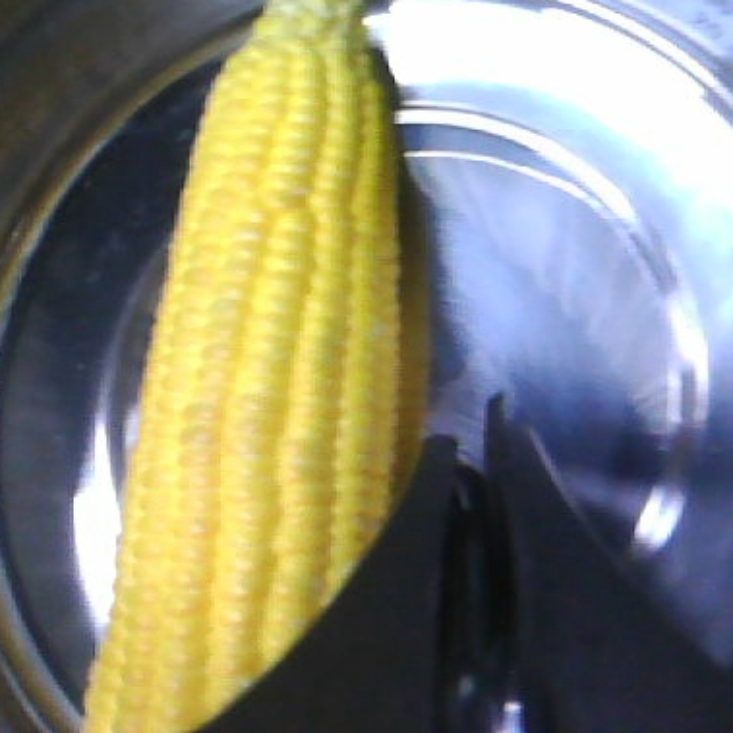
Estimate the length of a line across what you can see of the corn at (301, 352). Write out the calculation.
Physical span ≈ 4.1 cm
Opposite edges: (155, 326), (397, 369)
Span in the image = √((397 - 155)² + (369 - 326)²) = 246 px
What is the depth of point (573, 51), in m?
0.194
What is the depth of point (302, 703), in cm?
6.5
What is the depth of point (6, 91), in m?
0.191
